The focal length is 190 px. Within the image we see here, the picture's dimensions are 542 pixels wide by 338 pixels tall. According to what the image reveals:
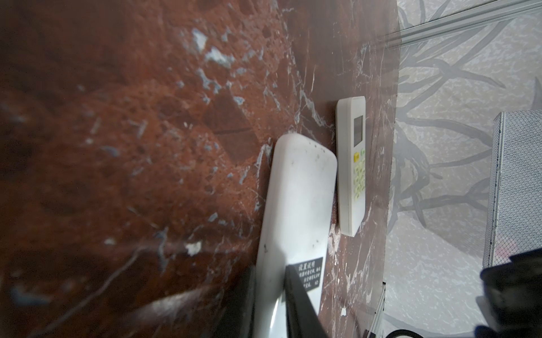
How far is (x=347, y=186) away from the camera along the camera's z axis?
0.183 meters

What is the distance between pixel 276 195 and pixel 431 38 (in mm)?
761

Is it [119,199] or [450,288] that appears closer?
[119,199]

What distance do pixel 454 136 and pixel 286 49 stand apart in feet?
2.125

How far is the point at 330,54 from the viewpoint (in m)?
0.164

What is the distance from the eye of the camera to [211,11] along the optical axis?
7.3cm

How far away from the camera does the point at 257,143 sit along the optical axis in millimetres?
99

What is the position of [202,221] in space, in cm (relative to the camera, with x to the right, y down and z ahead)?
(-2.7, 2.0, 7.5)

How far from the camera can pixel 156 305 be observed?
0.208 ft

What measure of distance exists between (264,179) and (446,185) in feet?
2.149

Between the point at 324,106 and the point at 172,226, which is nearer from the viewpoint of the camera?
the point at 172,226

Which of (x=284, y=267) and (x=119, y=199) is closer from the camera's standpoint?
(x=119, y=199)

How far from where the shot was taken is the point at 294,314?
64mm

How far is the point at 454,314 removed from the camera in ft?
1.671

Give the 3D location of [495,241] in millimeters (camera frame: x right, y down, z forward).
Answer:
(477, 145, 401)

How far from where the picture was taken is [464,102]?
515 mm

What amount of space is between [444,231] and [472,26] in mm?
524
